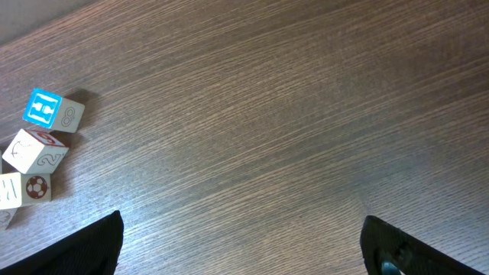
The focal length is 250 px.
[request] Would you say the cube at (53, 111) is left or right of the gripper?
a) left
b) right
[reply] a)
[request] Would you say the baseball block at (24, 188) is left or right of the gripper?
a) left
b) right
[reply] a)
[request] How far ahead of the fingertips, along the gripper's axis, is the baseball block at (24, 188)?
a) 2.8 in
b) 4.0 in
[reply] b)
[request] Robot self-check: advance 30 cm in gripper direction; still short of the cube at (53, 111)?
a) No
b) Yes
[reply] a)
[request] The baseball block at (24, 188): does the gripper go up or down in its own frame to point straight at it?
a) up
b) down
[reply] b)
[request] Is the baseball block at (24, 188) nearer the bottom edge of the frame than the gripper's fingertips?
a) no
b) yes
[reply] a)
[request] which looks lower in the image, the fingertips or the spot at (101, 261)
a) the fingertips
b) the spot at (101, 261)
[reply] b)
